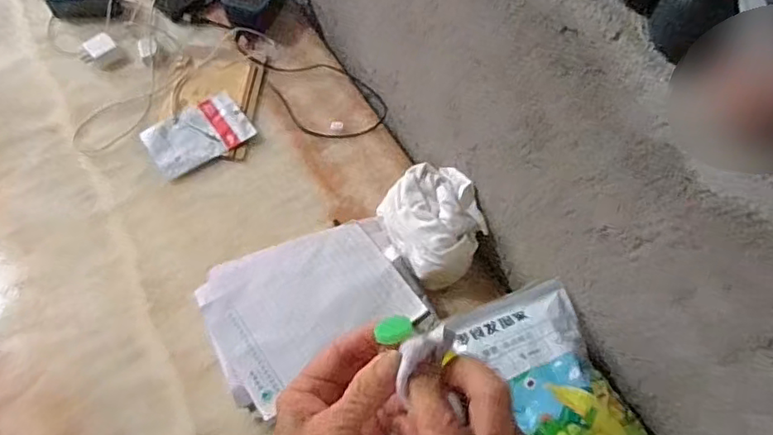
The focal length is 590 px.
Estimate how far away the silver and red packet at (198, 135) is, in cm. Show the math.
Opposite edges: (151, 158), (244, 113)
True size: about 17.6 cm
Apparent size = sqrt((244 - 151)^2 + (158 - 113)^2) = 103 px
Depth = focal length * true size / apparent size = 590 * 17.6 / 103 = 100.8 cm
